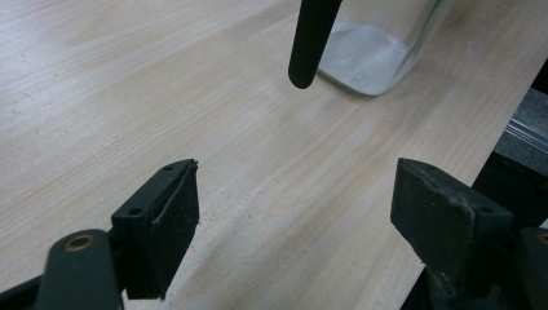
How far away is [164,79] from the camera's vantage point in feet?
0.574

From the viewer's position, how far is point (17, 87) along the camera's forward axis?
0.529 ft

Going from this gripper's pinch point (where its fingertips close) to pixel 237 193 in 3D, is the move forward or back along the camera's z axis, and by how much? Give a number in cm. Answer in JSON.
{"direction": "forward", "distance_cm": 2.4}

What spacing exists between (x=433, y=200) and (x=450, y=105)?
0.137m

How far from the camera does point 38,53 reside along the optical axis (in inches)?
6.99

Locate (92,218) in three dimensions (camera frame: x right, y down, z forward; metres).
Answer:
(-0.082, 0.029, 0.125)

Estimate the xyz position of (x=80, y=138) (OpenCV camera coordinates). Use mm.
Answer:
(-102, -9, 147)

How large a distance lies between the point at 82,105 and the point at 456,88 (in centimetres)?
24.0

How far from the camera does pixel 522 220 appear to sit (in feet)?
0.831

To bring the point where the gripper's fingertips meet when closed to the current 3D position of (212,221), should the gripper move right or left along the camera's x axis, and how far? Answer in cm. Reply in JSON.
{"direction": "left", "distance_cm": 3.8}

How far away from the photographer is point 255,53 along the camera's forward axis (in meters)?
0.195

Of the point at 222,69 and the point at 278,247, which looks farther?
the point at 222,69

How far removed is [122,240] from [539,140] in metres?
1.421

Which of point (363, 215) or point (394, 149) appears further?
point (394, 149)

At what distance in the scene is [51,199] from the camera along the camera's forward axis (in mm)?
128

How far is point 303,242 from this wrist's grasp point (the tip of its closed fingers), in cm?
3.6

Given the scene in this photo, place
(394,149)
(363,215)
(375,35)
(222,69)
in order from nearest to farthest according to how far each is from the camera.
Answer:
(363,215), (394,149), (222,69), (375,35)

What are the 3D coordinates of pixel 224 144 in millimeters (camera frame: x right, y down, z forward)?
(-27, -6, 153)

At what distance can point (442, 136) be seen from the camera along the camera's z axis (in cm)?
16.9

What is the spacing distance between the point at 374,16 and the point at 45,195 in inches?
10.07

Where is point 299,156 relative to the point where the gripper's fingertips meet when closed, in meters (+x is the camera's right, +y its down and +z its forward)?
(0.004, -0.006, 0.039)

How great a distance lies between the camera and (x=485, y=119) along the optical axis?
0.180 meters

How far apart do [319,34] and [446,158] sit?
0.103 m

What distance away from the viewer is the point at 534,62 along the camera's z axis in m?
0.218

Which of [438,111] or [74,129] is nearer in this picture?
[74,129]

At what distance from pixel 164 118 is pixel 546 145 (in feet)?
4.521

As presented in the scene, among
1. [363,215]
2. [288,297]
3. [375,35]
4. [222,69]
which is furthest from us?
[375,35]
